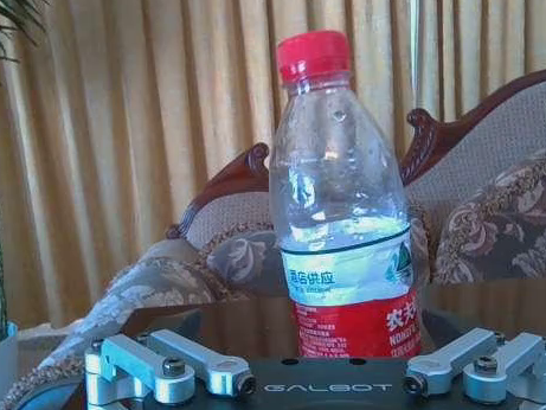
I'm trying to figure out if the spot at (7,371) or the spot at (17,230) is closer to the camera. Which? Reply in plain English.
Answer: Should be the spot at (7,371).
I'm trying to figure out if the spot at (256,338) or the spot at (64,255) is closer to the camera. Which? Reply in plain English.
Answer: Should be the spot at (256,338).
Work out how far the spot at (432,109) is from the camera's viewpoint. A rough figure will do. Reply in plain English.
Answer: It's roughly 2.1 meters from the lens.
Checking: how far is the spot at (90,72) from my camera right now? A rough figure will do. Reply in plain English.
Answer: The depth is 2.1 meters.
